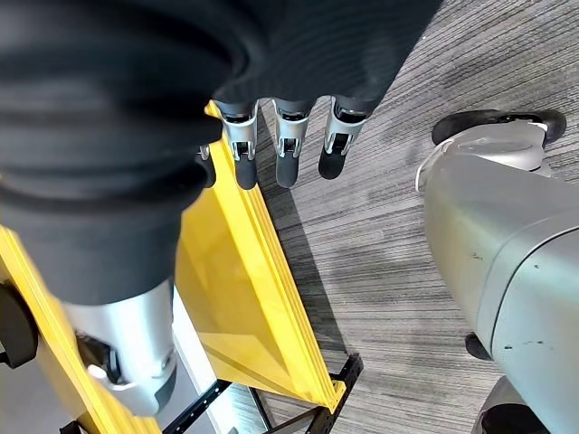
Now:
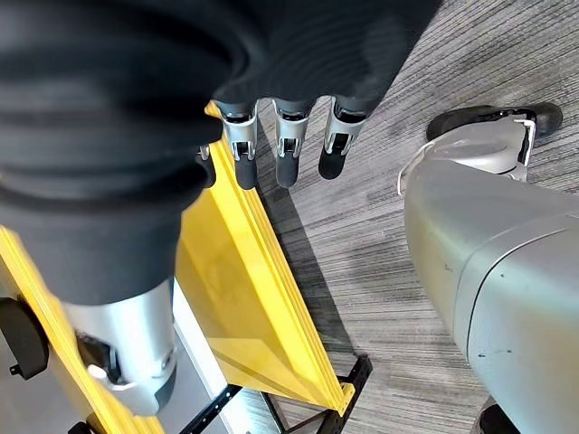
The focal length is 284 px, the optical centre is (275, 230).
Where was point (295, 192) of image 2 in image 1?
[295, 188]
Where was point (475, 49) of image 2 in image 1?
[485, 52]
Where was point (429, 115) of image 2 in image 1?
[435, 116]
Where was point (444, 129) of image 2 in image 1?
[452, 131]
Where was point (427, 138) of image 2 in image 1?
[432, 139]
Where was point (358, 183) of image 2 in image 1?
[359, 181]
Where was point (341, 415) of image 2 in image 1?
[332, 412]
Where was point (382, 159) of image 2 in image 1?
[385, 158]
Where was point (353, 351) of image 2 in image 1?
[345, 349]
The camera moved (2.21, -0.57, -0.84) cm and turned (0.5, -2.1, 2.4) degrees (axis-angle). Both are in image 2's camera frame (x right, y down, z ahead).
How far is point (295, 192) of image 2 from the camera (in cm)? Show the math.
In image 1: (295, 188)
Lens distortion: small
Without the rotation = (295, 188) rotated by (-0.5, 2.1, -2.4) degrees = (304, 189)
Shift in x = 304 - 295 = 9 px, too small to triangulate
Depth by eye: about 75.7 cm
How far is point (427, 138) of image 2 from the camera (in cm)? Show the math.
In image 1: (432, 139)
Lens distortion: small
Without the rotation = (432, 139) rotated by (-0.5, 2.1, -2.4) degrees = (441, 133)
Shift in x = 441 - 427 = 14 px
Pixels from centre = 441 - 275 = 166 px
Depth = (focal length * move right - pixels from centre * move ahead) / shift = (284 * 2.21 - 166 * (-0.84)) / 14 = (627.64 - (-139.44)) / 14 = 767.08 / 14 = 54.8 cm
